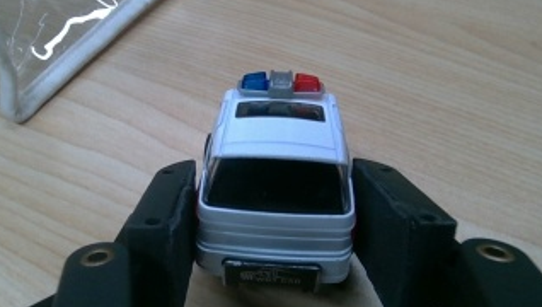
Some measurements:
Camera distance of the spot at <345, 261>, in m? Around 0.081 m.
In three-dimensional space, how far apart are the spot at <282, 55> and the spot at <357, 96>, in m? Around 0.040 m.
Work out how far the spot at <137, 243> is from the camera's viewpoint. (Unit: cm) Around 6.6 cm.
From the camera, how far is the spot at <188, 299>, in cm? Around 10.8 cm.
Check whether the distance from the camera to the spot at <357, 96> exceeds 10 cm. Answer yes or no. Yes.
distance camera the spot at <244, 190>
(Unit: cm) Around 8.0 cm.
